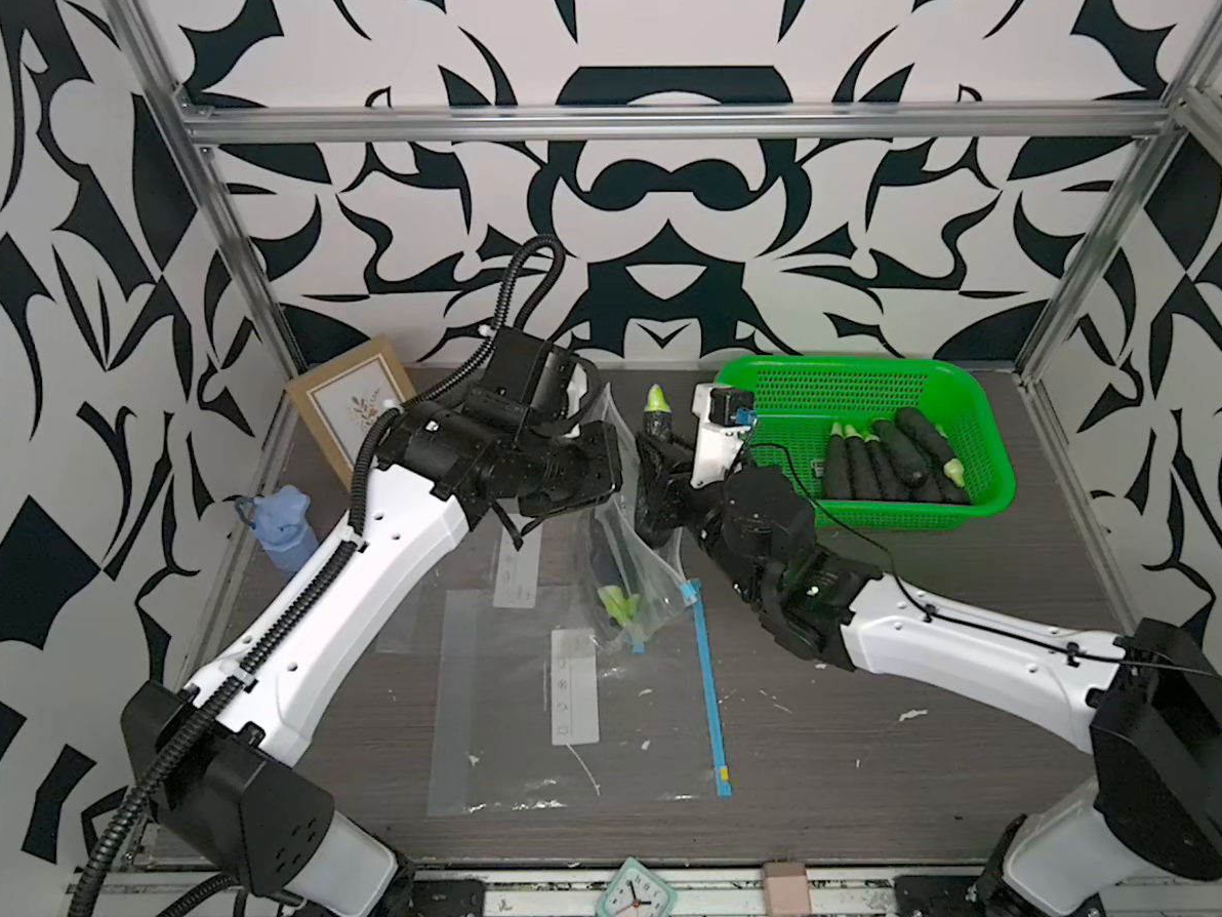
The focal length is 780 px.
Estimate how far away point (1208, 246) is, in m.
0.899
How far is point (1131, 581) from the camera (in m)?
1.052
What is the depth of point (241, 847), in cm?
40.8
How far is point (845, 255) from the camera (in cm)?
112.7
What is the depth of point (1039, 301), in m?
1.184
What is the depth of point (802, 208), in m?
1.058
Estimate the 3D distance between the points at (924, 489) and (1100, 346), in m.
0.356
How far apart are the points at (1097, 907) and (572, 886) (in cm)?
51.6
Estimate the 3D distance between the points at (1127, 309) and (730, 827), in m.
0.845
